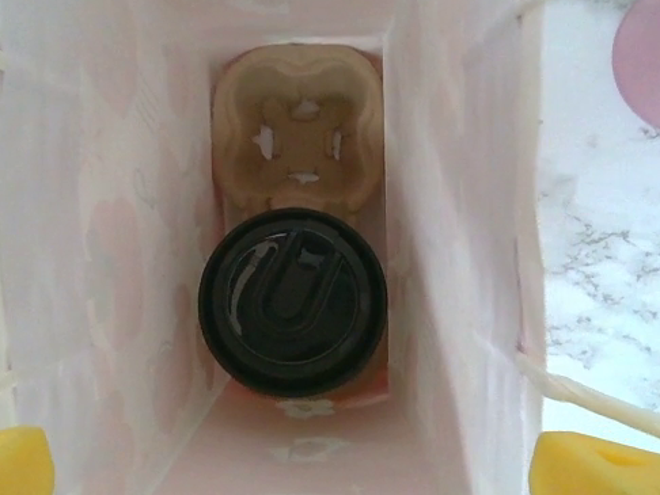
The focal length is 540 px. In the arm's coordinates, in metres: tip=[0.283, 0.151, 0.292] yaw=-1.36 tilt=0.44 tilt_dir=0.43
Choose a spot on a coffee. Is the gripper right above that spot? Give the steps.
Coffee: at (292, 300)
Spot straight below the gripper: (325, 333)
Offset right in the image ~ -0.015 m
Offset up in the image ~ 0.015 m
Image right, in the arm's axes = (cos(yaw), sin(yaw)) = (cos(-1.36), sin(-1.36)) = (0.209, -0.978)
Image up, in the arm's axes = (-sin(yaw), cos(yaw)) = (0.978, 0.209)
Move = offset right * image right + offset up * image up = -0.015 * (0.209, -0.978) + 0.015 * (0.978, 0.209) = (0.012, 0.018) m
New position = tip + move = (0.283, 0.151) + (0.012, 0.018) = (0.295, 0.169) m
Distance to move = sqrt(0.012**2 + 0.018**2) = 0.022 m
Lined up (within 0.02 m)? 0.022 >= 0.02, so no
